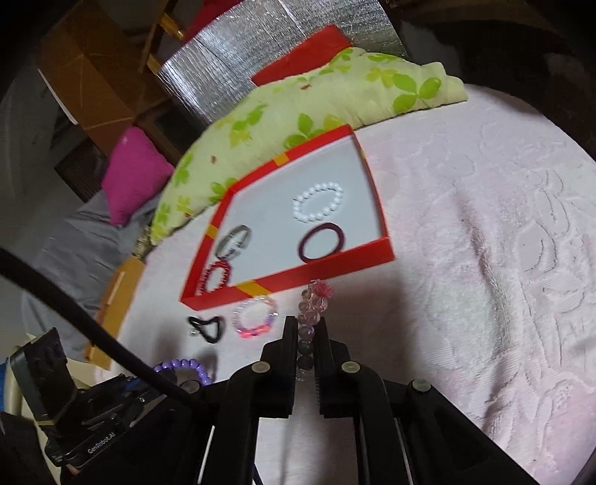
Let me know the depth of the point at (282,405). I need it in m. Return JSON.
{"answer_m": 0.068}
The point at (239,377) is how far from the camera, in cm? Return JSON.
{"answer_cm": 7.3}
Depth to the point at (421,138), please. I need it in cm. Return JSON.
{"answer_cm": 25.9}
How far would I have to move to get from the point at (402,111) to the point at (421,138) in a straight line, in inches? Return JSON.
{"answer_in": 4.2}
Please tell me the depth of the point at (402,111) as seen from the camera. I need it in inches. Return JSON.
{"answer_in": 12.3}
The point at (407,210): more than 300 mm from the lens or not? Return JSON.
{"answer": false}
